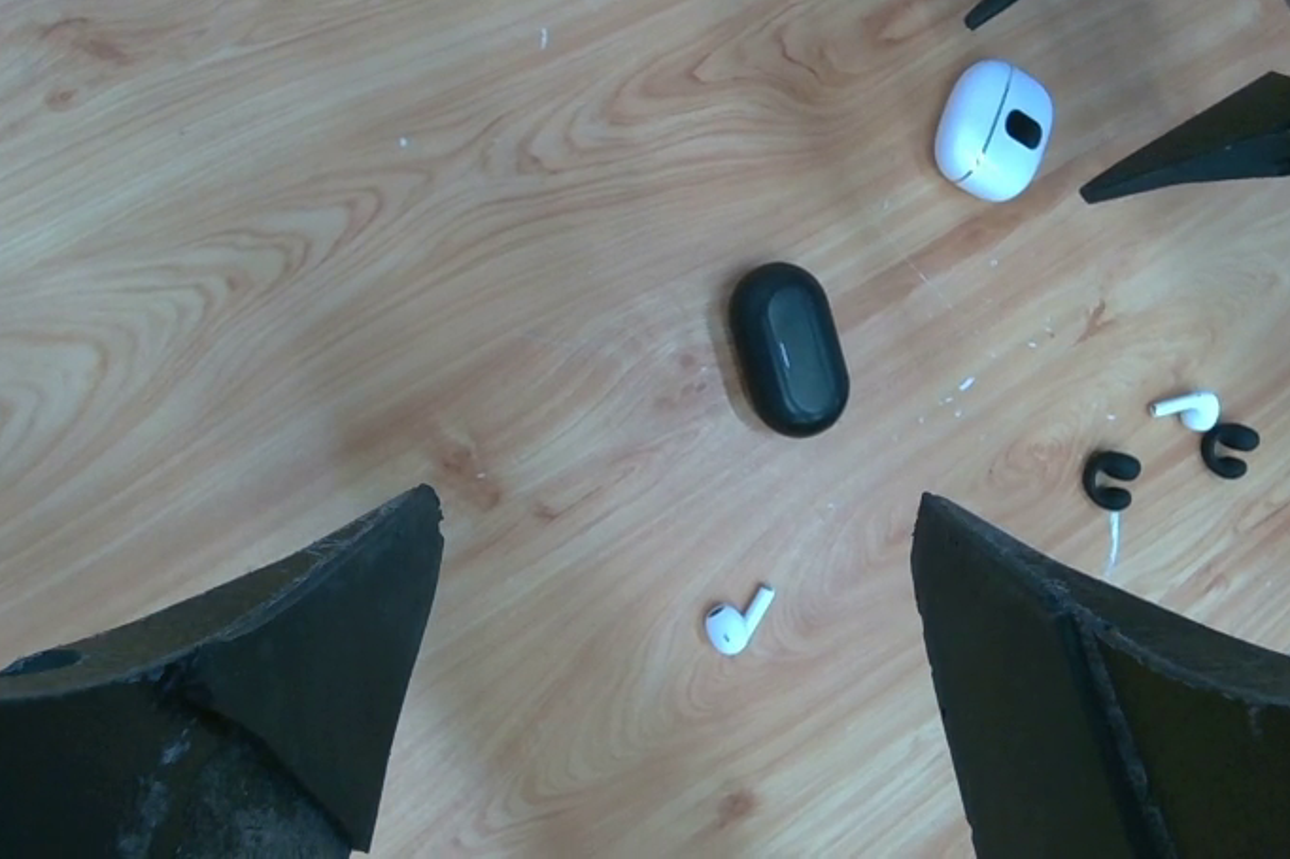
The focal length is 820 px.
Query: How far should the jaws open to grab the white charging case?
Result: 1.7 inches
Query: how far apart the white charging case seen at (992,140) and the white earbud seen at (729,627)
Result: 8.6 inches
